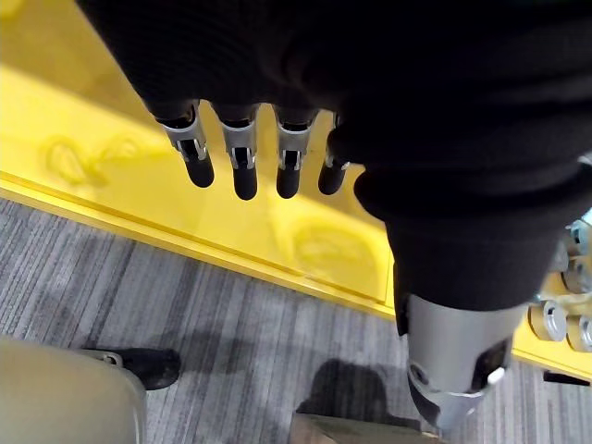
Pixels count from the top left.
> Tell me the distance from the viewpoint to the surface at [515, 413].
about 80.9cm
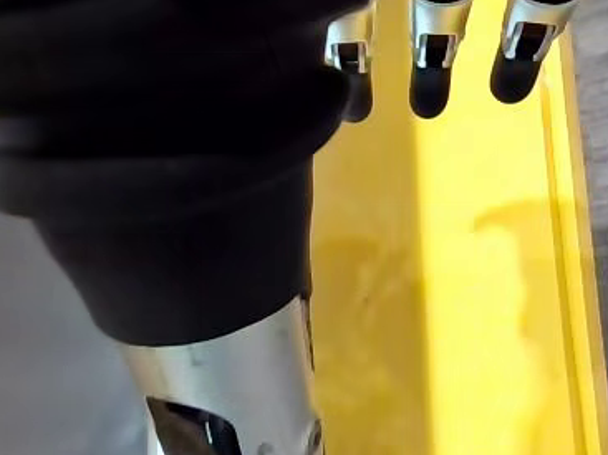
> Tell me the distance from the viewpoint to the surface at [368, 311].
about 52.5cm
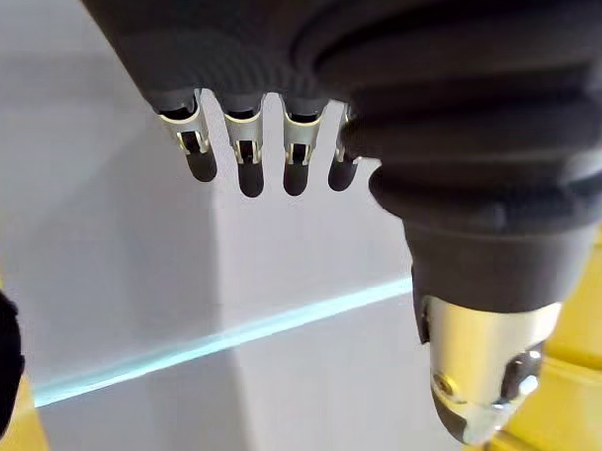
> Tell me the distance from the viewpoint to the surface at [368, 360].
about 83.8cm
